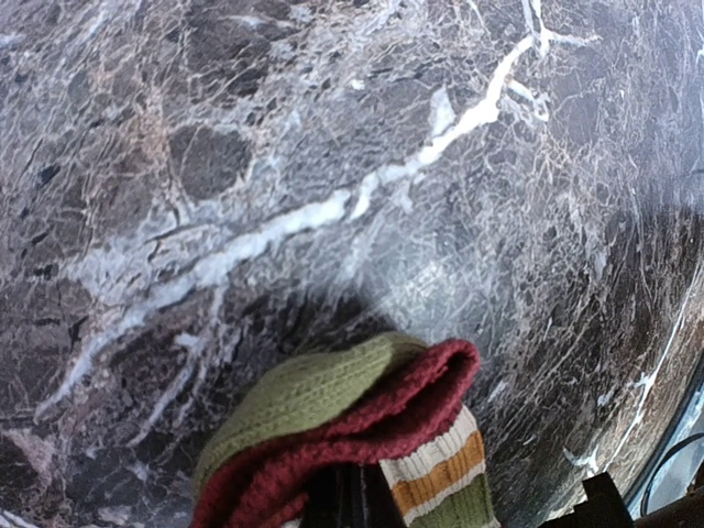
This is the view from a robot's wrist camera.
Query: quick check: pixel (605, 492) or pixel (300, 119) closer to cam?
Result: Pixel (300, 119)
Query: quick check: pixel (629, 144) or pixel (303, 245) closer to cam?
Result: Pixel (303, 245)
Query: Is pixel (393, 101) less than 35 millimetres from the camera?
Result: Nope
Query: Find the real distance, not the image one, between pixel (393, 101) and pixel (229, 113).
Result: Around 39 millimetres
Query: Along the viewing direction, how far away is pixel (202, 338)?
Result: Around 79 millimetres
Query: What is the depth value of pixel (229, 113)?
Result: Around 73 millimetres
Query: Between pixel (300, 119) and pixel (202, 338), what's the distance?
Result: Around 53 millimetres
